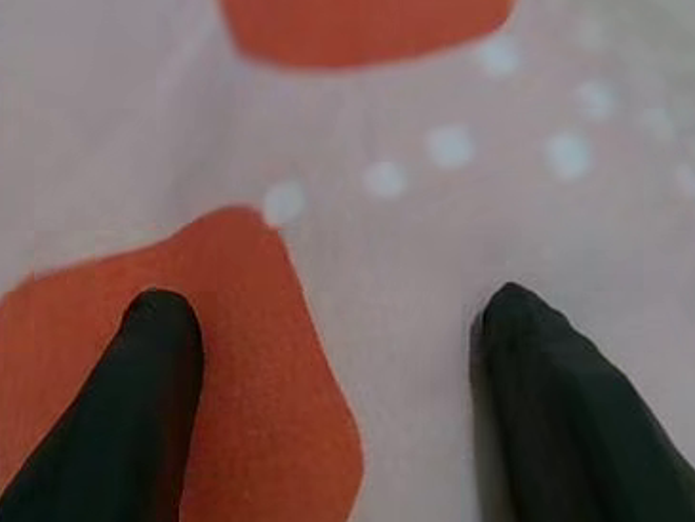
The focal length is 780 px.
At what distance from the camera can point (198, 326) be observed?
0.345 ft

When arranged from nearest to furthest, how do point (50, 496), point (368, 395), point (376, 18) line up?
point (50, 496)
point (368, 395)
point (376, 18)

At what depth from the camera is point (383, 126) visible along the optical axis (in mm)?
119

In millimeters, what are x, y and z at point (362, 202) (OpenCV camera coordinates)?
(2, -8, 112)

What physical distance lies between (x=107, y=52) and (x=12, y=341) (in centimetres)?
5.4

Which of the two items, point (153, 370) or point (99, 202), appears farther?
point (99, 202)

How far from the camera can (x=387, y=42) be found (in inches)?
5.06

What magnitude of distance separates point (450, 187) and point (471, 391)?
0.030m

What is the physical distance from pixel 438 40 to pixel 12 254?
7.7 cm

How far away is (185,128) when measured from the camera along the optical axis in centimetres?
12.0

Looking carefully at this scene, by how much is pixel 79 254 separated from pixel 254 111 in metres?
0.035

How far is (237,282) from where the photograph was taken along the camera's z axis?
10.7cm

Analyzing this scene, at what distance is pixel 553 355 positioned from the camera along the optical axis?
0.091 metres

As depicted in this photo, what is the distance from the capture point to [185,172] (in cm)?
11.6

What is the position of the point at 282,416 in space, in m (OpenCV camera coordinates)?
(-0.008, 0.020, 0.099)

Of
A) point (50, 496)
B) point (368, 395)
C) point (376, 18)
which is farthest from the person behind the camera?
point (376, 18)

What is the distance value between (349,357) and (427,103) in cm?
4.4

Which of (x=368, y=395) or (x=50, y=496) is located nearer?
(x=50, y=496)

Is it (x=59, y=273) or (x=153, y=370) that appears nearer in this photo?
(x=153, y=370)

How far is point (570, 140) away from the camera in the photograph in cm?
12.3

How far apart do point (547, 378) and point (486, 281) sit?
24 mm

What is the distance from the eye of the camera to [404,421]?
9.9 cm

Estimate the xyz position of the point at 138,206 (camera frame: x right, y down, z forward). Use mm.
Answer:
(-31, -8, 114)
